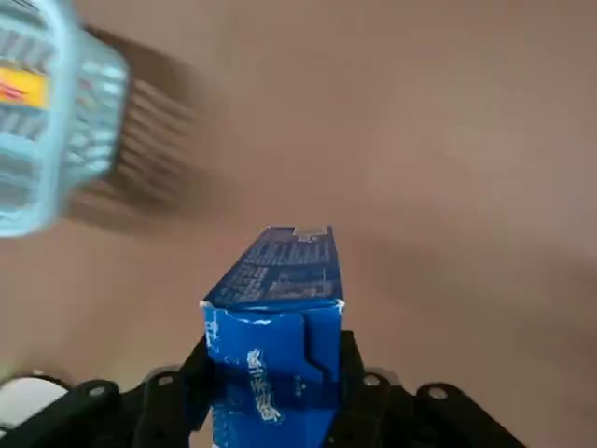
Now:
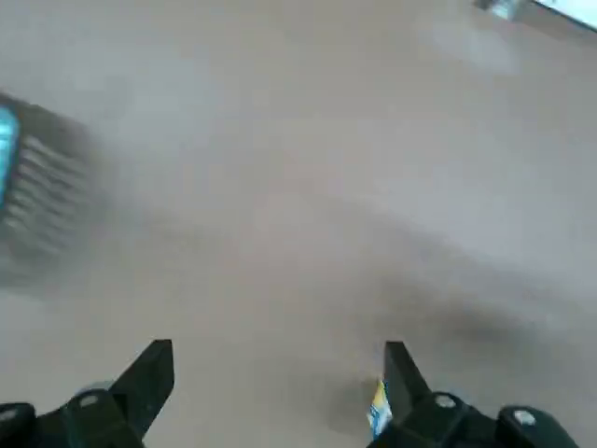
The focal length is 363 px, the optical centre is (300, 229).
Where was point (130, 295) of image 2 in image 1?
[232, 236]
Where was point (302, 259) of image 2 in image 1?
[402, 200]
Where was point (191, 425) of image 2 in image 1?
hidden
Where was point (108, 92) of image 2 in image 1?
[207, 25]
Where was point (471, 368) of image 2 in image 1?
[551, 301]
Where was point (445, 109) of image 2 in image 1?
[565, 41]
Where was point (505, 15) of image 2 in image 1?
out of view
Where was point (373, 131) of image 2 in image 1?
[485, 67]
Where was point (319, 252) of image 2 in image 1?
[419, 193]
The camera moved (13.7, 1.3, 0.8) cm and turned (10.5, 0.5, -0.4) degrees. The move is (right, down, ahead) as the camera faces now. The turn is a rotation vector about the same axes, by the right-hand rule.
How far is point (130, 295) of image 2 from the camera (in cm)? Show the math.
In image 1: (232, 236)
Lens distortion: small
Without the rotation = (232, 236) rotated by (-10.5, -0.5, 0.4) degrees = (227, 303)
Parallax in x = 227 - 130 = 97 px
Pixels from centre = 227 - 300 = -73 px
Depth = (focal length · move right - pixels from centre · move ahead) / parallax = (363 · 13.7 - (-73) · 0.8) / 97 = (4973.1 - (-58.4)) / 97 = 5031.5 / 97 = 51.9 cm
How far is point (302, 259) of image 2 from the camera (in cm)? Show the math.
In image 1: (402, 200)
Lens distortion: small
Without the rotation = (402, 200) rotated by (-10.5, -0.5, 0.4) degrees = (399, 267)
Parallax in x = 399 - 302 = 97 px
Pixels from centre = 399 - 300 = 99 px
Depth = (focal length · move right - pixels from centre · move ahead) / parallax = (363 · 13.7 - 99 · 0.8) / 97 = (4973.1 - 79.2) / 97 = 4893.9 / 97 = 50.5 cm
